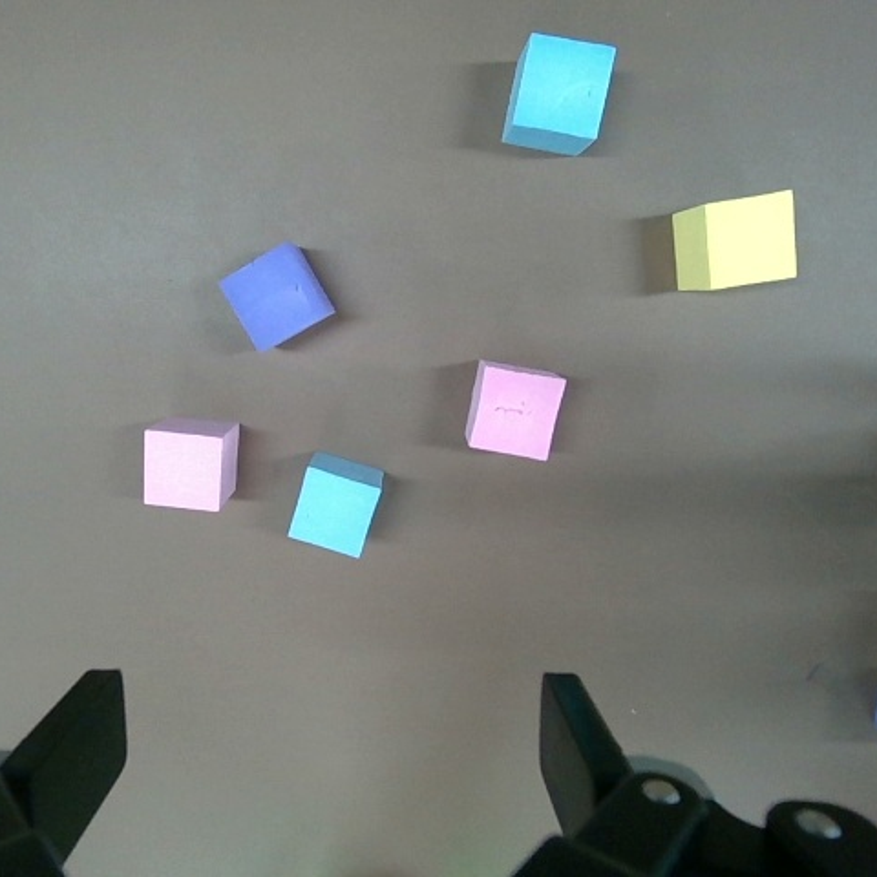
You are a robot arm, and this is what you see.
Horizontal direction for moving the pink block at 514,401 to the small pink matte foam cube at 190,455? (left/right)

left

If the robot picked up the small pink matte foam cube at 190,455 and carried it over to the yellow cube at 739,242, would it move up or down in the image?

up

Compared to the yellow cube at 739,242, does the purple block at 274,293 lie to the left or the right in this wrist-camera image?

left

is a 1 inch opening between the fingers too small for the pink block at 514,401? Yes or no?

yes

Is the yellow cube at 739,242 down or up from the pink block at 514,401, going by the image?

up

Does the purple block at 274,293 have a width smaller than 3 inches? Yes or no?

yes

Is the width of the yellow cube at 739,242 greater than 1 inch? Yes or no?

yes

